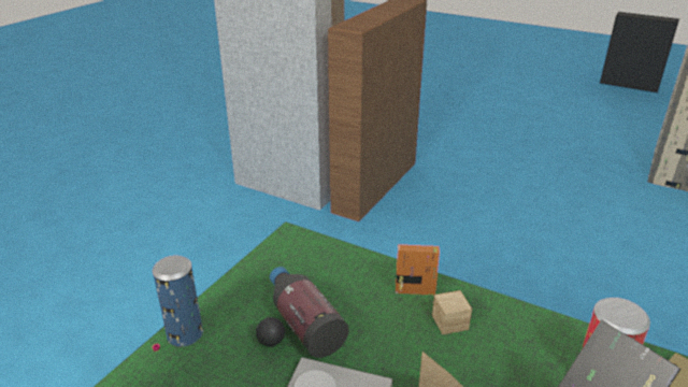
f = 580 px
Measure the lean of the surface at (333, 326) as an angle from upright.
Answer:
1 deg
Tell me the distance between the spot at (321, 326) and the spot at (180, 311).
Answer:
20.1 cm
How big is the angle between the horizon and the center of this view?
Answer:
31 deg
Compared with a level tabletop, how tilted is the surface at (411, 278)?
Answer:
90 deg
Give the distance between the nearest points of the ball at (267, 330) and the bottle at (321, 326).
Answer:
0.8 cm
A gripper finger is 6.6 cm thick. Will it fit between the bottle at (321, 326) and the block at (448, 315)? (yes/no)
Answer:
yes
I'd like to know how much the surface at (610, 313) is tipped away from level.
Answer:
0 deg
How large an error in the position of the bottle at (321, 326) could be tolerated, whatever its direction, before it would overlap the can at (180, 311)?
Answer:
10.9 cm
